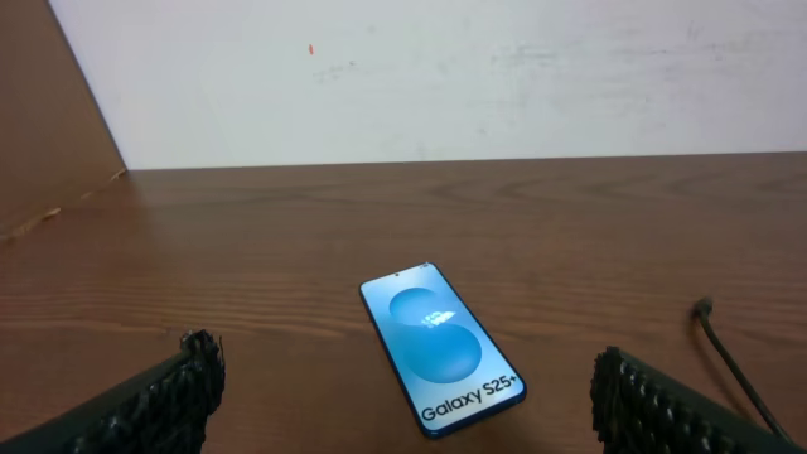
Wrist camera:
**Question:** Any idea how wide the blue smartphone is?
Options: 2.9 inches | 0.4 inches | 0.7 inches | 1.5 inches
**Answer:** 2.9 inches

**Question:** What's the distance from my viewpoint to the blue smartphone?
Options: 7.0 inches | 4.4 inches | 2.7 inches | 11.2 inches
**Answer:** 11.2 inches

